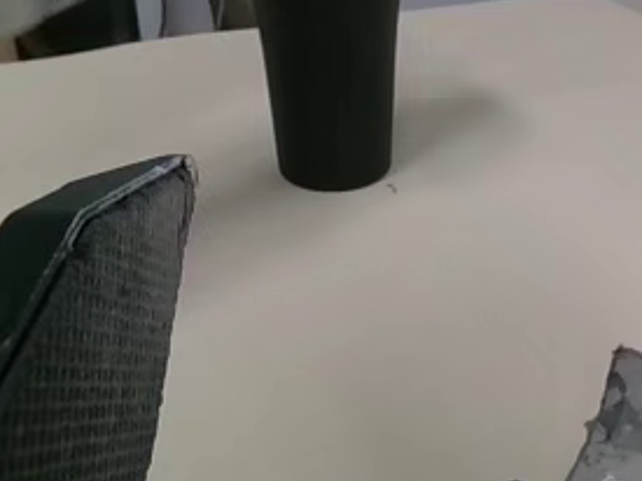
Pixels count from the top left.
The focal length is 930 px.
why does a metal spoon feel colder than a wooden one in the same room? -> metal conducts heat away from your hand faster than wood does.
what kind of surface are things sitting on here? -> a plain, pale tabletop
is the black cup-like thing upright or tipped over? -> it's standing upright.
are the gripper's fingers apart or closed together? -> the gripper is open, with its fingers spread apart.
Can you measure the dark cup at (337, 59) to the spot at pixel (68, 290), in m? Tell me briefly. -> ~0.362 m
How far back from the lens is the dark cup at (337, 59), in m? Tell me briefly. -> I'd say 0.422 m.
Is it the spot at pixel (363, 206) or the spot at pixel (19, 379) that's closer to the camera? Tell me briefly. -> Pretty sure it's the spot at pixel (19, 379).
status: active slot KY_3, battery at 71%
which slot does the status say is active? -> slot KY_3
